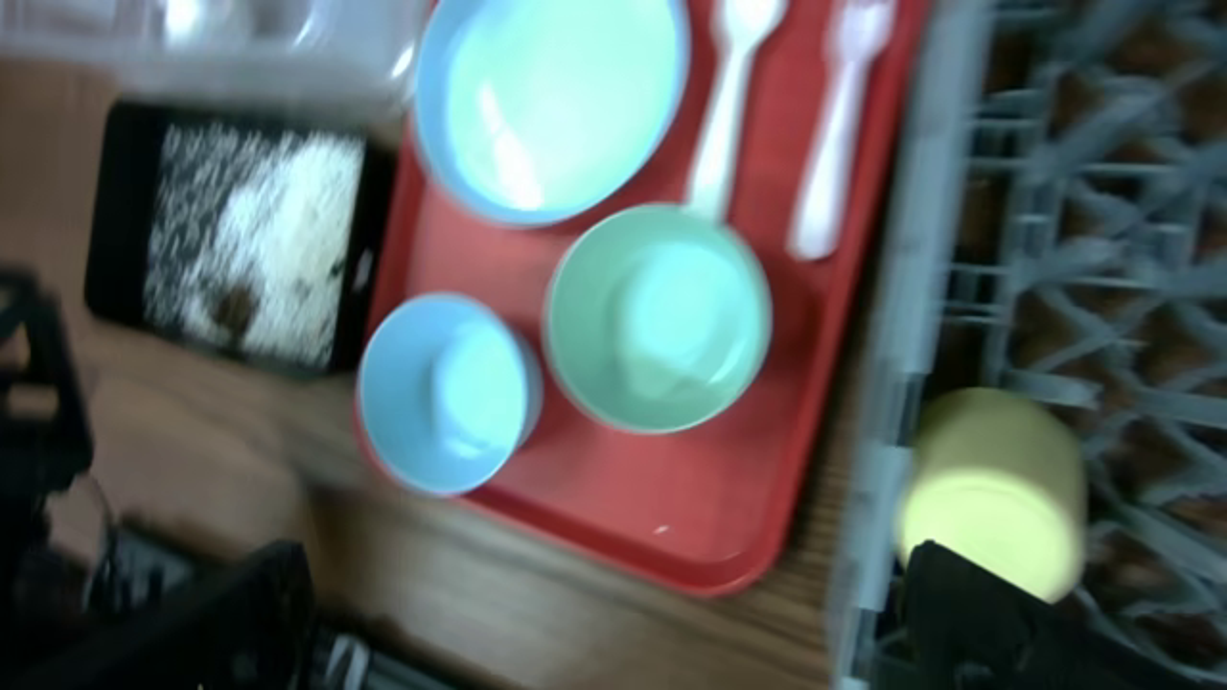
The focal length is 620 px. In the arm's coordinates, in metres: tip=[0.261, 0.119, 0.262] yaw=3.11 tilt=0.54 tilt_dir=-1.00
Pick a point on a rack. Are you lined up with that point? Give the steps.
Rack: pixel (1074, 229)
Going straight down, the gripper lands at: (762, 411)
Offset right in the picture ≈ 0.144 m
Offset up in the picture ≈ 0.092 m
Picture right, in the arm's axes = (cos(yaw), sin(yaw)) = (cos(3.11), sin(3.11)) = (-1.000, 0.032)
Picture up, in the arm's axes = (-sin(yaw), cos(yaw)) = (-0.032, -1.000)
Move = offset right × picture right + offset up × picture up = 0.144 × (-1.000, 0.032) + 0.092 × (-0.032, -1.000) = (-0.147, -0.087) m
New position = tip + move = (0.261, 0.119) + (-0.147, -0.087) = (0.114, 0.032) m
Distance to move = √((-0.147)² + (-0.087)²) = 0.171 m
Lined up (within 0.02 m)? 0.171 ≥ 0.02, so no
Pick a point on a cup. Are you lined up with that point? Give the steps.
Cup: pixel (988, 487)
Going straight down, the gripper lands at: (762, 411)
Offset right in the picture ≈ 0.087 m
Offset up in the picture ≈ -0.014 m
Picture right, in the arm's axes = (cos(yaw), sin(yaw)) = (cos(3.11), sin(3.11)) = (-1.000, 0.032)
Picture up, in the arm's axes = (-sin(yaw), cos(yaw)) = (-0.032, -1.000)
Move = offset right × picture right + offset up × picture up = 0.087 × (-1.000, 0.032) + (-0.014) × (-0.032, -1.000) = (-0.087, 0.017) m
New position = tip + move = (0.261, 0.119) + (-0.087, 0.017) = (0.174, 0.136) m
Distance to move = √((-0.087)² + 0.017²) = 0.089 m
Lined up (within 0.02 m)? 0.089 ≥ 0.02, so no
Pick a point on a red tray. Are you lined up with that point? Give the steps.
Red tray: pixel (652, 518)
Going straight down, the gripper lands at: (762, 411)
Offset right in the picture ≈ -0.064 m
Offset up in the picture ≈ -0.067 m
Picture right, in the arm's axes = (cos(yaw), sin(yaw)) = (cos(3.11), sin(3.11)) = (-1.000, 0.032)
Picture up, in the arm's axes = (-sin(yaw), cos(yaw)) = (-0.032, -1.000)
Move = offset right × picture right + offset up × picture up = -0.064 × (-1.000, 0.032) + (-0.067) × (-0.032, -1.000) = (0.066, 0.065) m
New position = tip + move = (0.261, 0.119) + (0.066, 0.065) = (0.327, 0.184) m
Distance to move = √(0.066² + 0.065²) = 0.093 m
Lined up (within 0.02 m)? 0.093 ≥ 0.02, so no
